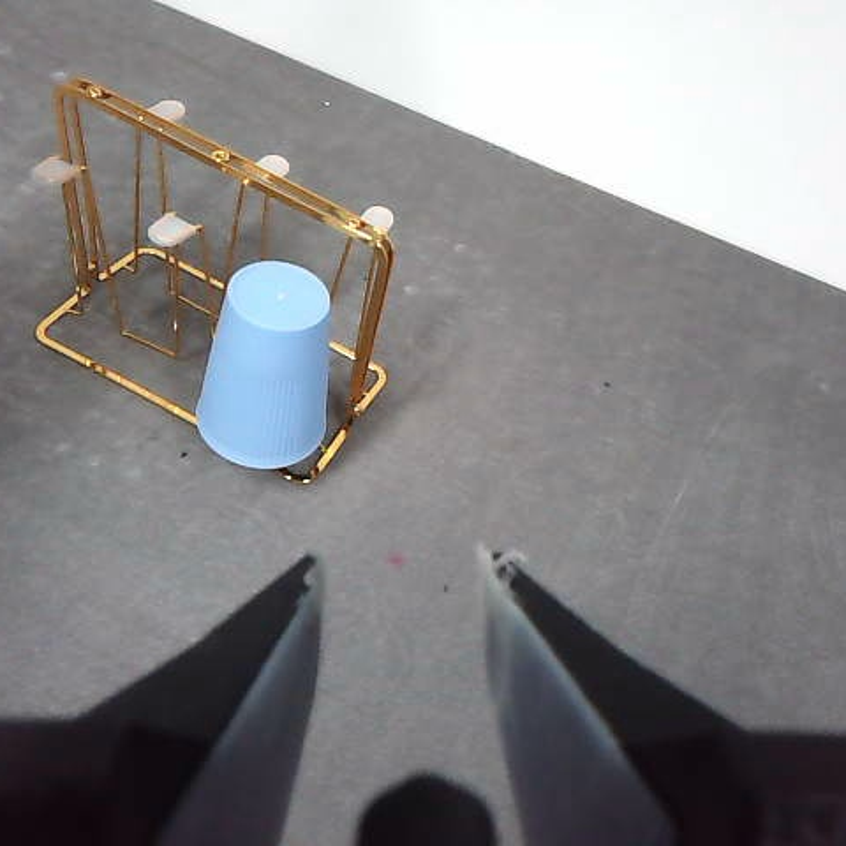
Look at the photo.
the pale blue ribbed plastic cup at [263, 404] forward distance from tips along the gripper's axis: 31.0 centimeters.
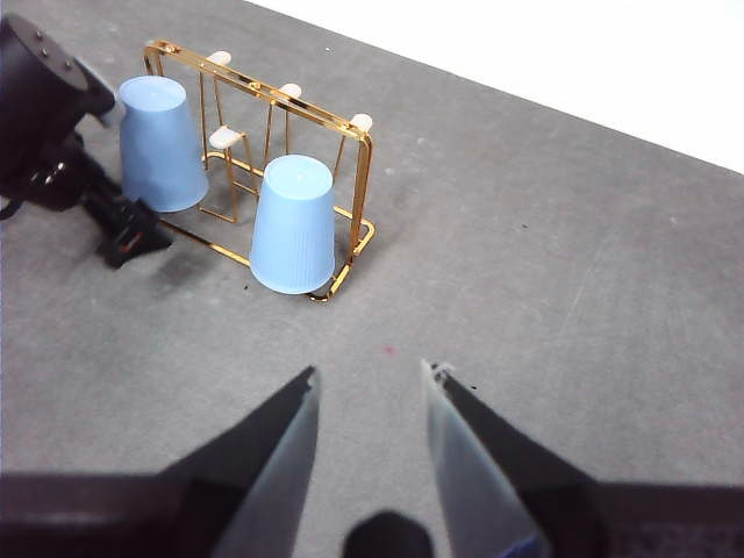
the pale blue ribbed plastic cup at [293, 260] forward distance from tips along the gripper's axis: 31.6 centimeters.
